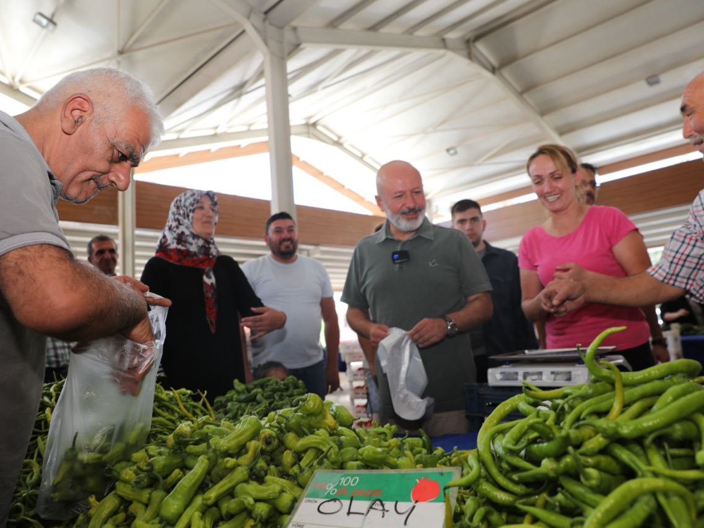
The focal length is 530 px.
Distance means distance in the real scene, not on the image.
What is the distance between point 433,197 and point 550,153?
1387 centimetres

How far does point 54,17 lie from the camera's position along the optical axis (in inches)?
248

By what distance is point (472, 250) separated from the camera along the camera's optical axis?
281 centimetres

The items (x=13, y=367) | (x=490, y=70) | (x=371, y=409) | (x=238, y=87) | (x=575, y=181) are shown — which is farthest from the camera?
(x=490, y=70)

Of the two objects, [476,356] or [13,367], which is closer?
[13,367]

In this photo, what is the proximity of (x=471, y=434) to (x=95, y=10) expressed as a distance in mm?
6626

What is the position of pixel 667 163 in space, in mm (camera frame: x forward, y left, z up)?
(14059, -8210, 2608)

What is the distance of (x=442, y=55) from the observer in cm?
1021

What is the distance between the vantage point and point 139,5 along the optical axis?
20.7ft

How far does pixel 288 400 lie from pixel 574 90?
39.9 ft

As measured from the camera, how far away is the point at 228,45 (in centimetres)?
727

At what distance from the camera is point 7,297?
2.96ft

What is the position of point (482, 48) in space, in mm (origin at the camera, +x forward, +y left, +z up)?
(10646, -2588, 4271)

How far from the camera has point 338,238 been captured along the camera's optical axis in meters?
10.7

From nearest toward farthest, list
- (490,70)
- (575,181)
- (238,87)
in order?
(575,181), (238,87), (490,70)

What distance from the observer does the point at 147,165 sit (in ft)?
33.6

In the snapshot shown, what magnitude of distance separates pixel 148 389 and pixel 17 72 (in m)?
7.82

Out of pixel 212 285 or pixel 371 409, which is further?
pixel 371 409

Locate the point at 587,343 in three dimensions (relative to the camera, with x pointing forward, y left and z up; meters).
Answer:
(2.43, -1.06, -0.36)

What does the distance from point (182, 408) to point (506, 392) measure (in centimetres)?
107

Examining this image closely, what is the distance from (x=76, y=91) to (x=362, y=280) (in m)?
1.95

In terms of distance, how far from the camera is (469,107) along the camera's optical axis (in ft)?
41.1

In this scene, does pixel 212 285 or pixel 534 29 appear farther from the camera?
pixel 534 29
